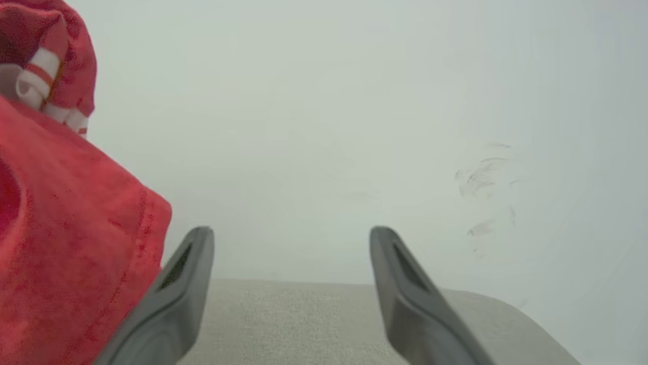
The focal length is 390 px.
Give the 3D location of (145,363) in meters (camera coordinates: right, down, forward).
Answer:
(-0.034, 0.034, 0.068)

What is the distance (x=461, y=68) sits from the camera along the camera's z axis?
0.62m

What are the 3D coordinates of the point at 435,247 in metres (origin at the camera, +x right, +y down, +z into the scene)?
(0.192, 0.114, 0.686)

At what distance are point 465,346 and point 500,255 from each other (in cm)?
69.8

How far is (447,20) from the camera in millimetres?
598

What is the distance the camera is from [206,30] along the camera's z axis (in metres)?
0.57

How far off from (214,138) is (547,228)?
58.3 cm

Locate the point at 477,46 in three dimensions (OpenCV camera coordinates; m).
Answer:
(0.225, -0.198, 0.612)

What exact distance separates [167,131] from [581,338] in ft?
2.79

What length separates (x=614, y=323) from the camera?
763 mm

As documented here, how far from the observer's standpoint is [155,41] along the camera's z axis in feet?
1.85

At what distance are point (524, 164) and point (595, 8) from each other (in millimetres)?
241

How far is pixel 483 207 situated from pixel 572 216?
16.1 cm

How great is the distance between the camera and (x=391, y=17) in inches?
23.22

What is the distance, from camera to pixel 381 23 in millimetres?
590

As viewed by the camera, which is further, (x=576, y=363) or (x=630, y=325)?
(x=630, y=325)

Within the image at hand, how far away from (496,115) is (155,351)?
0.66 meters

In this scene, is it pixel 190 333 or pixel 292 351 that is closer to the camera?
pixel 190 333

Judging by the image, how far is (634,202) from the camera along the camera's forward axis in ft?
2.30

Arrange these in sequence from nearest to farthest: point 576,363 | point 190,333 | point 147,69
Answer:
point 190,333 < point 576,363 < point 147,69

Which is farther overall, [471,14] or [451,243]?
[451,243]

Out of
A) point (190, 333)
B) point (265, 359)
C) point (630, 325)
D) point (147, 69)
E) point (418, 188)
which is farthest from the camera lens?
point (630, 325)

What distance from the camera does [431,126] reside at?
63.4 cm
